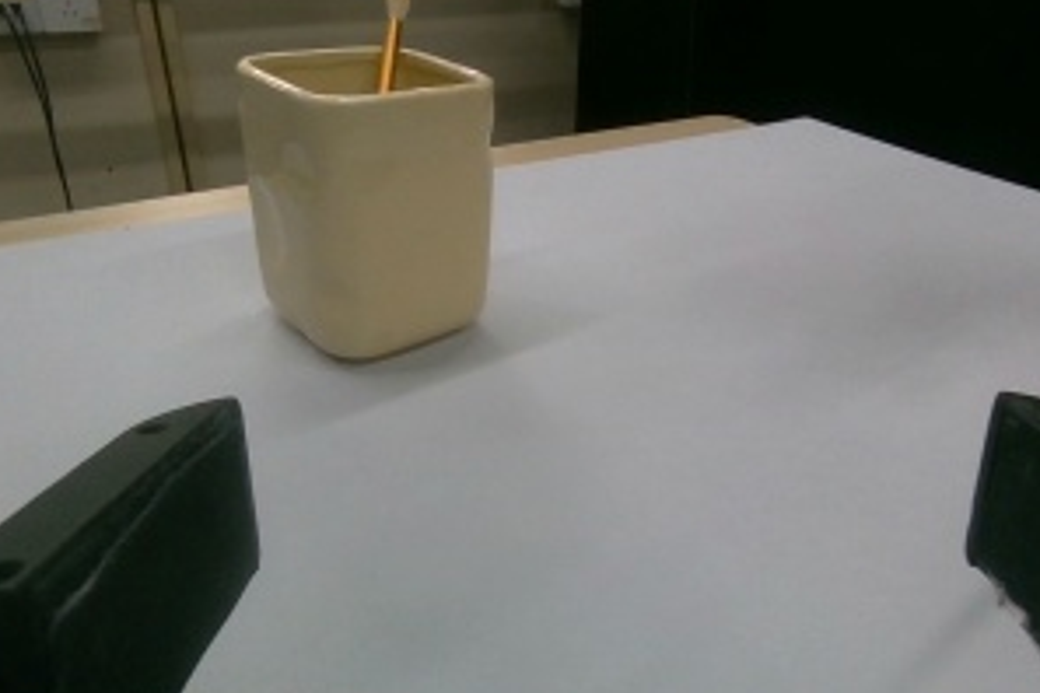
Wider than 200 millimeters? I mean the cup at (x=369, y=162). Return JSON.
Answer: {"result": false}
